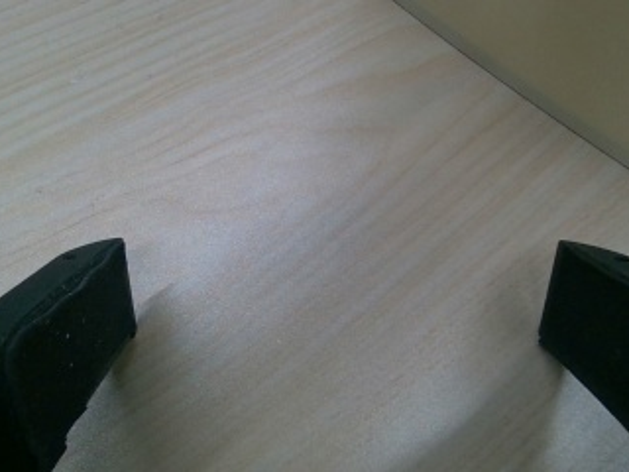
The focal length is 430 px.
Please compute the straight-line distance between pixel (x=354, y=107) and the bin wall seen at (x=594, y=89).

8.5 cm

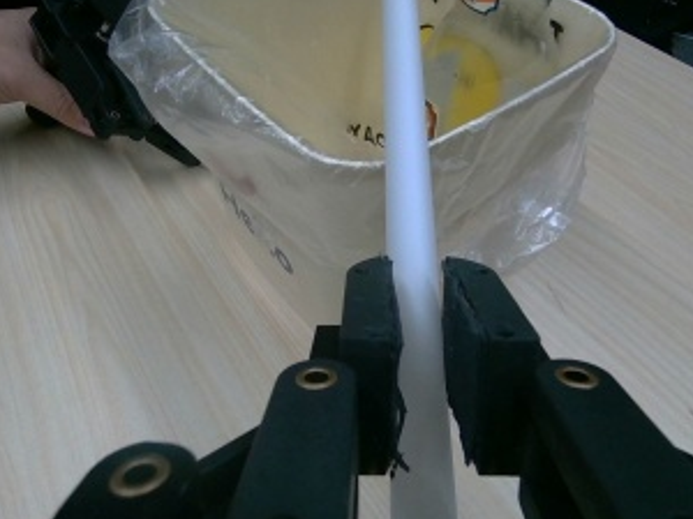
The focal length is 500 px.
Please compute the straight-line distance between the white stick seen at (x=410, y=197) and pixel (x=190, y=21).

16.4 cm

